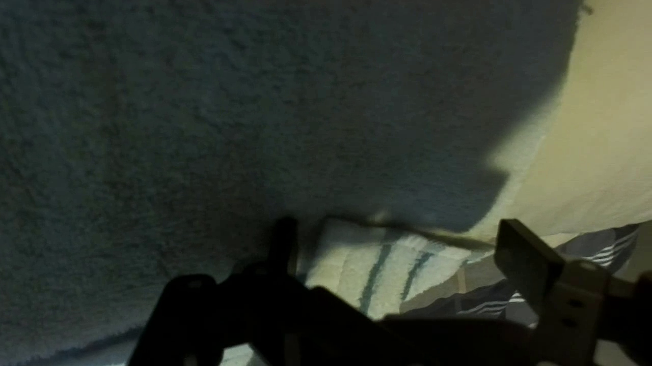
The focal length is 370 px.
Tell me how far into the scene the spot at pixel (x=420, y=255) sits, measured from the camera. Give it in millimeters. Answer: 182
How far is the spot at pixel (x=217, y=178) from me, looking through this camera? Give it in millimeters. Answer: 112
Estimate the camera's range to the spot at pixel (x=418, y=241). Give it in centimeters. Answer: 17.5
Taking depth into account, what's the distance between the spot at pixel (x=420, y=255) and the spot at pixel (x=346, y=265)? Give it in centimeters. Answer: 4.0
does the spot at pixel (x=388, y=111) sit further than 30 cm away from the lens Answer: no
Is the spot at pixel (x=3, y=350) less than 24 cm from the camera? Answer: yes
